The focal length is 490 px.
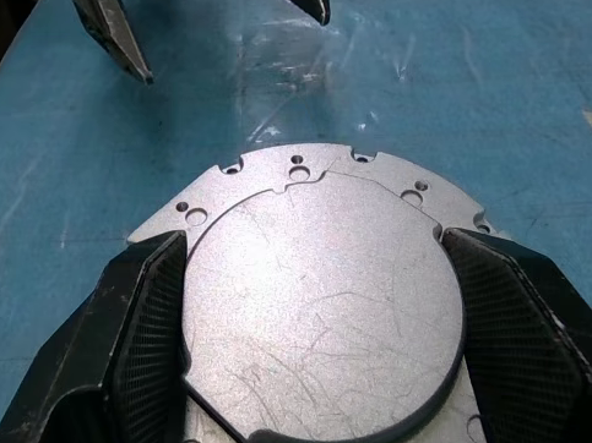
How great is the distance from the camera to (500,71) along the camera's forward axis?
0.716ft

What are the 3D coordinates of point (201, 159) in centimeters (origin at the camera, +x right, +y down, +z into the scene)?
(-3.7, -2.4, 18.5)

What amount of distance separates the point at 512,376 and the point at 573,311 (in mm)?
14

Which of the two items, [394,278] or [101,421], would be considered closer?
[101,421]

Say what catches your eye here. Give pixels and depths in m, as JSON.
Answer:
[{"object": "closed lid", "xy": [320, 310], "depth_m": 0.088}]

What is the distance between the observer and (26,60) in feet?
0.796

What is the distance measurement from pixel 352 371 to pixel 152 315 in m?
0.034

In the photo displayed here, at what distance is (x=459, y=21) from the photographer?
0.247 metres

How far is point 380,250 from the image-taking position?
0.097 m

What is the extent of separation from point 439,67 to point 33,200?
0.182 meters

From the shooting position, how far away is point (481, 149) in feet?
0.608

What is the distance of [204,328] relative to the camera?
0.281ft

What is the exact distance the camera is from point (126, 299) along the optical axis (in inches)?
2.81

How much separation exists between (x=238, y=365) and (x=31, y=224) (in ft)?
0.418

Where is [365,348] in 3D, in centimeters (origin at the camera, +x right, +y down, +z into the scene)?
(1.2, 2.2, 8.4)

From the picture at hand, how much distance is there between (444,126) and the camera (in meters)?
0.195

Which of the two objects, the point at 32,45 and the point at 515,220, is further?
the point at 32,45
